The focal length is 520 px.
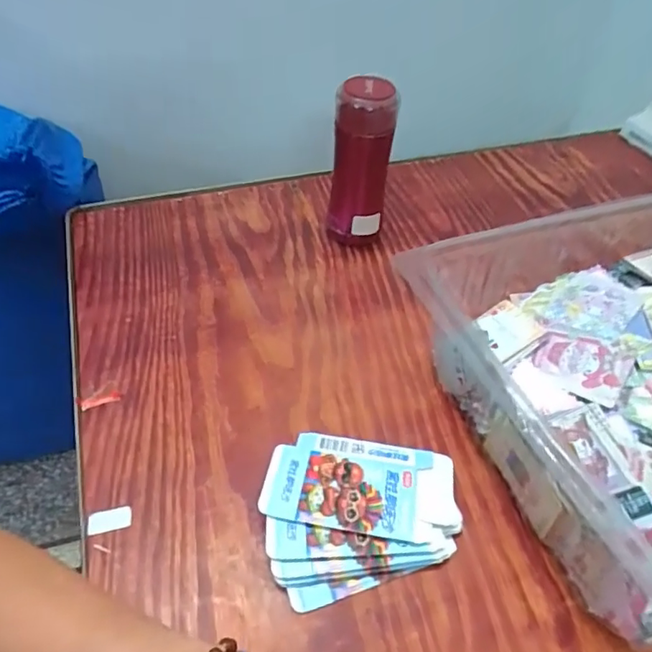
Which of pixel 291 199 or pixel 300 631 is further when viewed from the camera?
pixel 291 199

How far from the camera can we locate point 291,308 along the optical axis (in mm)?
581

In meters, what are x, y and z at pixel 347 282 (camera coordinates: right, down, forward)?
(0.025, -0.052, 0.619)

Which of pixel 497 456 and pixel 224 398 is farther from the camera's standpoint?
pixel 224 398

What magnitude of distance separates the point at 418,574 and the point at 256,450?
0.164 meters

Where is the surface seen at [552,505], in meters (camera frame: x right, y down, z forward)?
(0.163, 0.129, 0.375)

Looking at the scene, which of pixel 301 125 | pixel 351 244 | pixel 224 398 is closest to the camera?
pixel 224 398

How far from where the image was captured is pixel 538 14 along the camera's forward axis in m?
0.851

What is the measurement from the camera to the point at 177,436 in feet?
1.539

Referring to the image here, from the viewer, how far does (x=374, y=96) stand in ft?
1.751

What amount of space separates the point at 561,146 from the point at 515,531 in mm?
674

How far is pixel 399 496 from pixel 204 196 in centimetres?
49.8

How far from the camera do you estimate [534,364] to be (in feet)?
1.500

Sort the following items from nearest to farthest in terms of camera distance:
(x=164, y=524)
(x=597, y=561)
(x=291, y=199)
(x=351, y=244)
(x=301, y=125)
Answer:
(x=597, y=561) → (x=164, y=524) → (x=351, y=244) → (x=291, y=199) → (x=301, y=125)

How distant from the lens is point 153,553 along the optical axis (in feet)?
1.305

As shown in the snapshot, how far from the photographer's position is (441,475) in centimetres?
43.6

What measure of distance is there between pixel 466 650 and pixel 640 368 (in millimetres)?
263

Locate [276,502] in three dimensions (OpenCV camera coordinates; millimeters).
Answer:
(-38, 138, 409)

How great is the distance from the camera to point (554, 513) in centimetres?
37.6

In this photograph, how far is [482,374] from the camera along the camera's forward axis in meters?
0.424

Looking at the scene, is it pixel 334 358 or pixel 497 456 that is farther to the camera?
pixel 334 358

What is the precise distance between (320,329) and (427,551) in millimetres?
255

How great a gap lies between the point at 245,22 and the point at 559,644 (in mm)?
581
